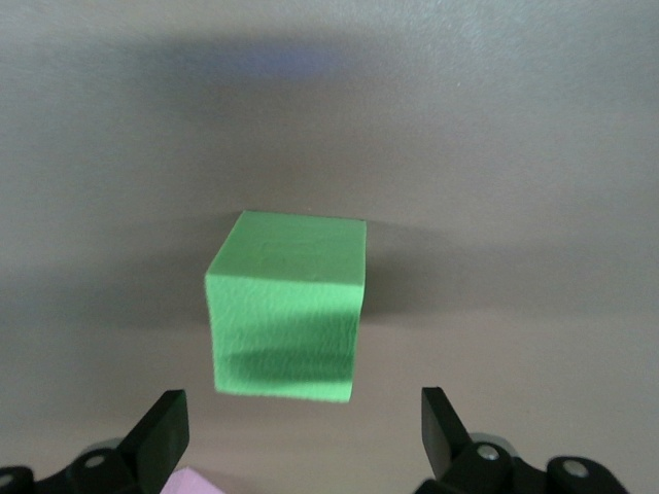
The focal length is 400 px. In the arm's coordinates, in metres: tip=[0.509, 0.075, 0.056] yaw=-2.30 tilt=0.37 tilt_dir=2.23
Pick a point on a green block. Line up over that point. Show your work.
Green block: at (290, 303)
Going straight down, the gripper lands at: (306, 386)
Gap right in the picture ≈ -0.004 m
Gap up in the picture ≈ 0.041 m
Picture right, in the arm's axes = (cos(yaw), sin(yaw)) = (cos(-2.30), sin(-2.30)) = (-0.666, -0.746)
Picture up, in the arm's axes = (-sin(yaw), cos(yaw)) = (0.746, -0.666)
Move = gap right × picture right + gap up × picture up = -0.004 × (-0.666, -0.746) + 0.041 × (0.746, -0.666) = (0.033, -0.024) m
Goal = tip + move = (0.509, 0.075) + (0.033, -0.024) = (0.542, 0.051) m
Length of the move = √(0.033² + (-0.024)²) = 0.041 m
Lined up already (within 0.02 m)? 0.041 ≥ 0.02, so no
